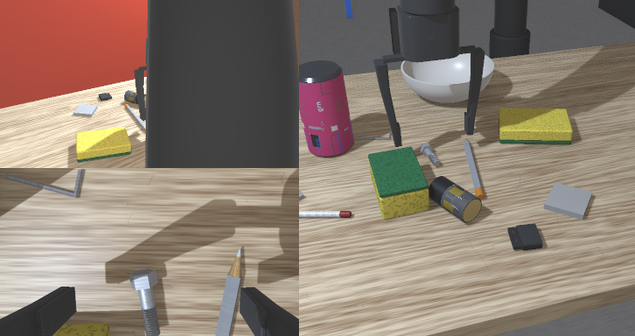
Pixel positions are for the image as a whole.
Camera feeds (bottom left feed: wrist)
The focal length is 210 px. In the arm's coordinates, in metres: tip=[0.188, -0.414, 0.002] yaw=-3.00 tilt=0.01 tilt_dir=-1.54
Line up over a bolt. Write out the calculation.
Bolt: pixel (147, 299)
Going straight down, the gripper lands at: (161, 283)
Offset right in the picture ≈ -0.008 m
Offset up in the picture ≈ -0.007 m
Picture right, in the arm's axes = (cos(yaw), sin(yaw)) = (cos(-3.00), sin(-3.00)) = (-0.990, -0.141)
Picture up, in the arm's axes = (-sin(yaw), cos(yaw)) = (0.141, -0.990)
Move = offset right × picture right + offset up × picture up = -0.008 × (-0.990, -0.141) + (-0.007) × (0.141, -0.990) = (0.007, 0.008) m
Goal = tip + move = (0.188, -0.414) + (0.007, 0.008) = (0.195, -0.406) m
Length of the move = √(0.007² + 0.008²) = 0.011 m
Lined up to begin with (within 0.02 m)? 0.011 < 0.02, so yes
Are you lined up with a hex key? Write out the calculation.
Hex key: pixel (49, 187)
Going straight down, the gripper lands at: (161, 283)
Offset right in the picture ≈ -0.072 m
Offset up in the picture ≈ 0.065 m
Picture right, in the arm's axes = (cos(yaw), sin(yaw)) = (cos(-3.00), sin(-3.00)) = (-0.990, -0.141)
Picture up, in the arm's axes = (-sin(yaw), cos(yaw)) = (0.141, -0.990)
Move = offset right × picture right + offset up × picture up = -0.072 × (-0.990, -0.141) + 0.065 × (0.141, -0.990) = (0.080, -0.054) m
Goal = tip + move = (0.188, -0.414) + (0.080, -0.054) = (0.268, -0.468) m
Length of the move = √(0.080² + (-0.054)²) = 0.097 m
Lined up (within 0.02 m)? 0.097 ≥ 0.02, so no
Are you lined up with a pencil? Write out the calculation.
Pencil: pixel (223, 332)
Going straight down, the gripper lands at: (161, 283)
Offset right in the picture ≈ 0.042 m
Offset up in the picture ≈ -0.030 m
Picture right, in the arm's axes = (cos(yaw), sin(yaw)) = (cos(-3.00), sin(-3.00)) = (-0.990, -0.141)
Picture up, in the arm's axes = (-sin(yaw), cos(yaw)) = (0.141, -0.990)
Move = offset right × picture right + offset up × picture up = 0.042 × (-0.990, -0.141) + (-0.030) × (0.141, -0.990) = (-0.046, 0.024) m
Goal = tip + move = (0.188, -0.414) + (-0.046, 0.024) = (0.142, -0.390) m
Length of the move = √((-0.046)² + 0.024²) = 0.052 m
Lined up (within 0.02 m)? 0.052 ≥ 0.02, so no
